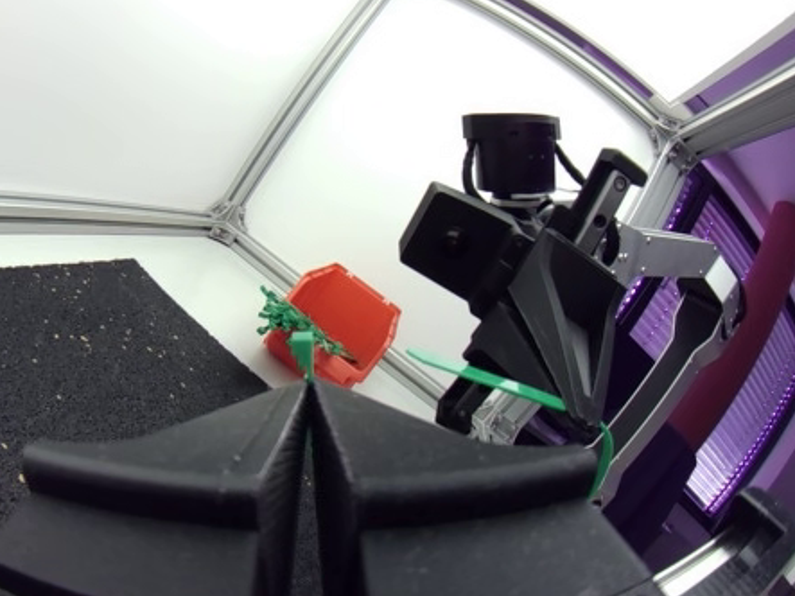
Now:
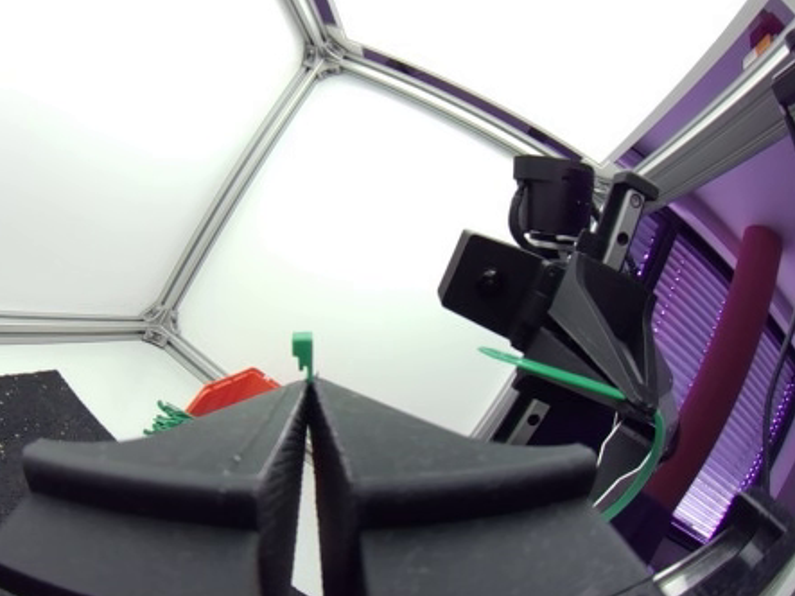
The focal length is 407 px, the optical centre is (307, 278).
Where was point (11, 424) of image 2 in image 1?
[94, 315]
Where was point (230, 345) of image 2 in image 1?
[300, 246]
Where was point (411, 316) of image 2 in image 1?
hidden
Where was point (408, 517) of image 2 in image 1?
on the gripper
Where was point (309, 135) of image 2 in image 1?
[388, 40]
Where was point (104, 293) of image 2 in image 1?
[174, 185]
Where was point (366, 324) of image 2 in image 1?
hidden
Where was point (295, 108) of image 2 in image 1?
[373, 14]
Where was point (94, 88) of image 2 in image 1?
out of view
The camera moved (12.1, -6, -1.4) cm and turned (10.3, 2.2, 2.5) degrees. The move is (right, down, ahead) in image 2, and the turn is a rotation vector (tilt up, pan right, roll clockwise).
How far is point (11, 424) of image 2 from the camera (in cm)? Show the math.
In image 1: (94, 315)
Lens distortion: too large to triangulate
Estimated depth ≈ 36.1 cm
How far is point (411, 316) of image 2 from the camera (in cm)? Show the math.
In image 1: hidden, so can't triangulate
Estimated depth ≈ 77.3 cm
